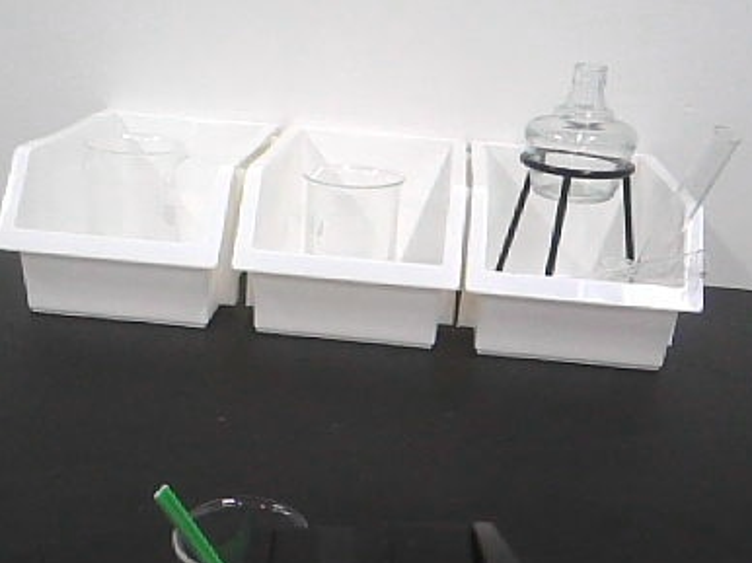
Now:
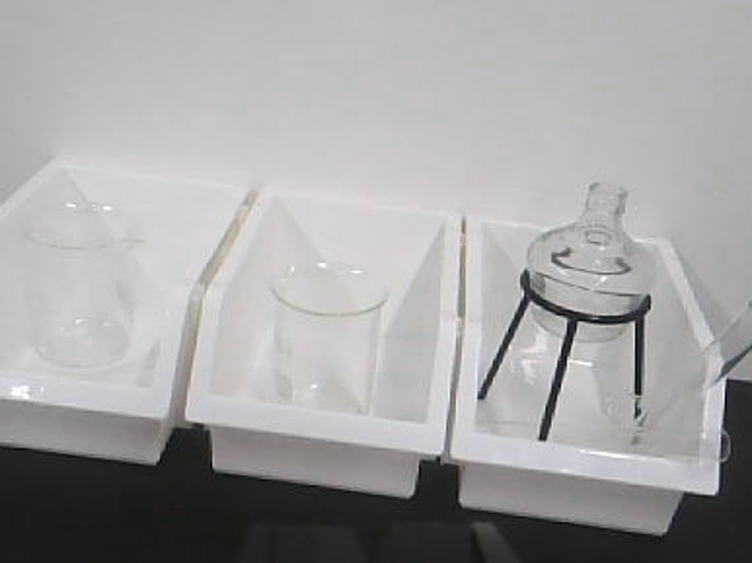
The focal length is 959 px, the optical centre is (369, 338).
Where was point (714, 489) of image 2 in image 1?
[699, 307]
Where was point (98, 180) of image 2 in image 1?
[146, 122]
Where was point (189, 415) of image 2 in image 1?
[236, 265]
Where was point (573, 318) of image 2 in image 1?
[567, 175]
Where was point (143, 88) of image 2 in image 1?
[186, 38]
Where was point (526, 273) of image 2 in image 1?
[525, 152]
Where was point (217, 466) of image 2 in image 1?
[259, 327]
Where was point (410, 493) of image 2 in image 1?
[430, 344]
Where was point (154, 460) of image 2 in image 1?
[203, 323]
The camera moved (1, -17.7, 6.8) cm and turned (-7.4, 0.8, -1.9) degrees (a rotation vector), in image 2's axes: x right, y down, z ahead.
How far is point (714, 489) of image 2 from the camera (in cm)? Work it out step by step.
In image 1: (699, 307)
Lens distortion: small
Corrected for the turn = (699, 307) rotated by (7.4, -0.8, 1.9) degrees = (691, 193)
Parallax in y = 193 - 489 = -296 px
Pixels from centre = 193 - 338 = -145 px
Depth = (focal length · move down - pixels from centre · move ahead) / parallax = (959 · (-17.7) - (-145) · 6.8) / (-296) = (-16974.3 - (-986)) / (-296) = -15988.3 / (-296) = 54.0 cm
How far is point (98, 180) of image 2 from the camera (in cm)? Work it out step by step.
In image 1: (146, 122)
Lens distortion: small
Corrected for the turn = (146, 122) rotated by (7.4, -0.8, 1.9) degrees = (132, -22)
Parallax in y = -22 - 180 = -202 px
Pixels from centre = -22 - 338 = -360 px
Depth = (focal length · move down - pixels from centre · move ahead) / parallax = (959 · (-17.7) - (-360) · 6.8) / (-202) = (-16974.3 - (-2448)) / (-202) = -14526.3 / (-202) = 71.9 cm
